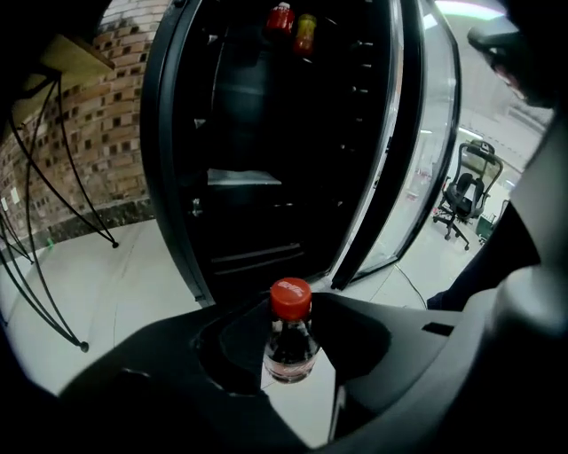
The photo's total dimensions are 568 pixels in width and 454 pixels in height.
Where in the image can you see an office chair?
(466, 191)

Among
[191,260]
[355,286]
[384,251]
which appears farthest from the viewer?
[384,251]

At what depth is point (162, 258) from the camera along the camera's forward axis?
370mm

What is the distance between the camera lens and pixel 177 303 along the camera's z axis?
0.275 metres

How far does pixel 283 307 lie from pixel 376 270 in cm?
44.9

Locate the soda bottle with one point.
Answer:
(290, 341)

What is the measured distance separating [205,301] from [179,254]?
0.124 m

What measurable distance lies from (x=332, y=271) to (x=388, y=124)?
420 mm

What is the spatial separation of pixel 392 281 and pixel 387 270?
4.8 cm

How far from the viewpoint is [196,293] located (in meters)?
0.217

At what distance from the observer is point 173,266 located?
358mm

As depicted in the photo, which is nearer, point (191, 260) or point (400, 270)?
point (191, 260)

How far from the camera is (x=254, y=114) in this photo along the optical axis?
1.102 ft

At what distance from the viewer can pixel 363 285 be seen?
14.97 inches

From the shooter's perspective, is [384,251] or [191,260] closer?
[191,260]

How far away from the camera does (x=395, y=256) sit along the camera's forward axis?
0.459m

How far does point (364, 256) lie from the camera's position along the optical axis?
11.15 inches

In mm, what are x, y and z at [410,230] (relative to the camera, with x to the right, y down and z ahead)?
(510, 26, 432)

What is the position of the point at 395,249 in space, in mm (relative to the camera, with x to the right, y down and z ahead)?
(459, 105, 466)
